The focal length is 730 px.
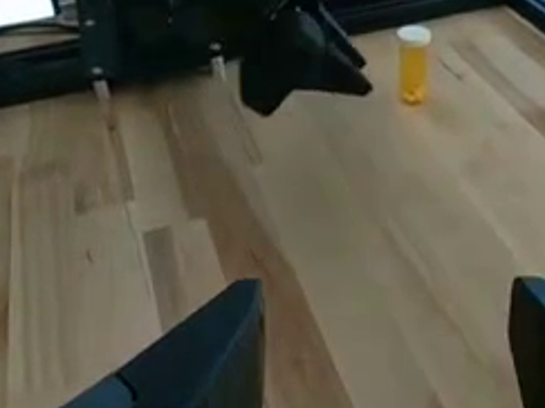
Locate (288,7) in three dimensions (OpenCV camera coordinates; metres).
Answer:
(0.011, -0.127, 0.467)

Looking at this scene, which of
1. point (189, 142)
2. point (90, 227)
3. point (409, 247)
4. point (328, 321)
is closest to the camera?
point (328, 321)

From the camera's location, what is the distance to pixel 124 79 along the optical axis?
66.4cm

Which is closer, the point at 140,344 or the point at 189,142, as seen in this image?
the point at 140,344

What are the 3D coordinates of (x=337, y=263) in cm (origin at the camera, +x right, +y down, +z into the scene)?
(4.2, 3.7, 45.7)

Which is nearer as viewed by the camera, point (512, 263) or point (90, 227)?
point (512, 263)

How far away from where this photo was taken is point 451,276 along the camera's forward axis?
437 millimetres

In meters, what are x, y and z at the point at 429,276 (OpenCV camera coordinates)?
(0.096, 0.044, 0.439)

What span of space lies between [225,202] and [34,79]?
0.813ft

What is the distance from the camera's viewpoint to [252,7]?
0.46 m

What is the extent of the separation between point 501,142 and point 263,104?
18.6cm

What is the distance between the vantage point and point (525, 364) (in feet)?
0.32

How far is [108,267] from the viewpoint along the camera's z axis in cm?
47.8

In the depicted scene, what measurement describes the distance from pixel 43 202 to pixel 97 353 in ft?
0.52

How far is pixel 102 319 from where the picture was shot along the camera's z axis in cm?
44.3

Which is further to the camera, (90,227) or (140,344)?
(90,227)

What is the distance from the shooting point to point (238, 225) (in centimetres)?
49.6

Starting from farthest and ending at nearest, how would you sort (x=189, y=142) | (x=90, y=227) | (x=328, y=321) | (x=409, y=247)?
1. (x=189, y=142)
2. (x=90, y=227)
3. (x=409, y=247)
4. (x=328, y=321)

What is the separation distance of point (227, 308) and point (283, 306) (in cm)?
34.4

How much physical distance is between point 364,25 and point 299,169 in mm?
227

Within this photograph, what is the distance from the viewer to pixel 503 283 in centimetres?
42.9

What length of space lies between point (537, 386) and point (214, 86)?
0.58 metres

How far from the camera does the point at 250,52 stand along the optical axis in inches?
18.97
